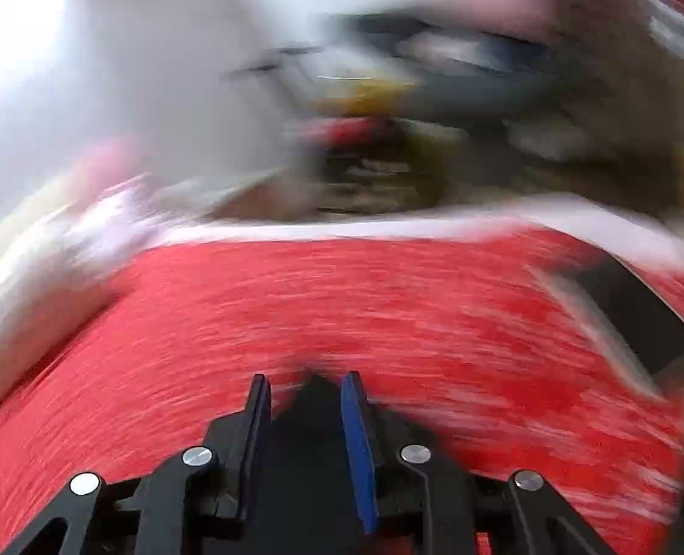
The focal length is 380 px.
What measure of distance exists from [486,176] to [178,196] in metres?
1.536

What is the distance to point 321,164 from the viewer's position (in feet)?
5.060

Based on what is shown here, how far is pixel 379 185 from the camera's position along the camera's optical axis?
5.608 feet

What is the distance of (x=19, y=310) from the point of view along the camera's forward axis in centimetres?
83.7

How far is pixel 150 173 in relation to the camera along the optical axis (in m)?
1.752

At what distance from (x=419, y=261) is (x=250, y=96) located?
2065 mm

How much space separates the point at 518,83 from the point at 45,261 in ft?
4.646

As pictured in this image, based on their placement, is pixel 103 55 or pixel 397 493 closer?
pixel 397 493

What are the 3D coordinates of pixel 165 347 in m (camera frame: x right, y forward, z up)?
(-0.280, 0.545, -0.112)

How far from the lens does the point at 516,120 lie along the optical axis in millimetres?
838

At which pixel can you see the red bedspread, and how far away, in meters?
(429, 321), 0.313 meters

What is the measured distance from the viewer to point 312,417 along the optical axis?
0.272 meters

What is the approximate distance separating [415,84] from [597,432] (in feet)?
3.276

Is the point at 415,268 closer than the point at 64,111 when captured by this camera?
Yes

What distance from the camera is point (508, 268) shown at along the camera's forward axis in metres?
0.315

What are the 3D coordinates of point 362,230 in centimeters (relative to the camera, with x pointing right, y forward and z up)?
(3.0, 55.8, 7.0)

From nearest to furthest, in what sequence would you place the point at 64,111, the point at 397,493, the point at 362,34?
the point at 397,493 → the point at 362,34 → the point at 64,111

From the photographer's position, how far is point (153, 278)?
1016 millimetres
